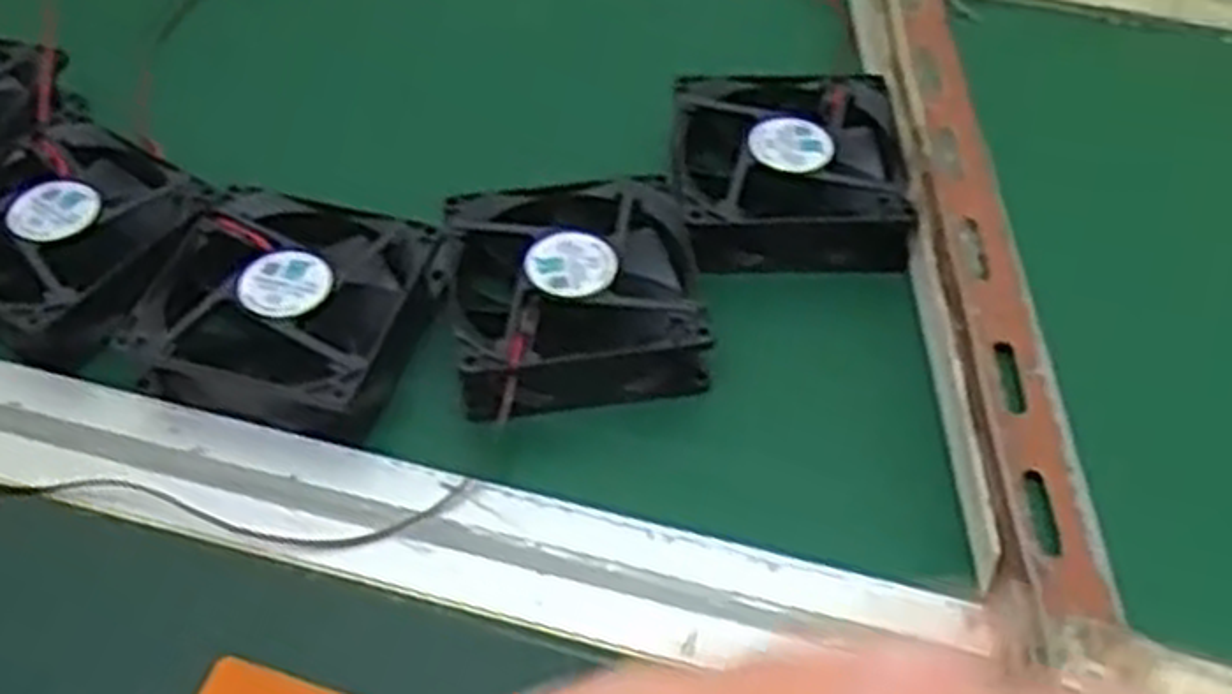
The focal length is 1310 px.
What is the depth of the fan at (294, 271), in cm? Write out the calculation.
Edge pixels: (156, 278), (417, 343)
Physical size ~ 8.7 cm
Size in the image = sqrt((417 - 156)**2 + (343 - 278)**2) = 269 px
Distance = focal length * physical size / size in the image = 1310 * 8.7 / 269 = 42.4 cm
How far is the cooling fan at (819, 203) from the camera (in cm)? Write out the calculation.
Edge pixels: (668, 179), (906, 179)
Physical size ~ 8.6 cm
Size in the image = 906 - 668 = 238 px
Distance = focal length * physical size / size in the image = 1310 * 8.6 / 238 = 47.3 cm
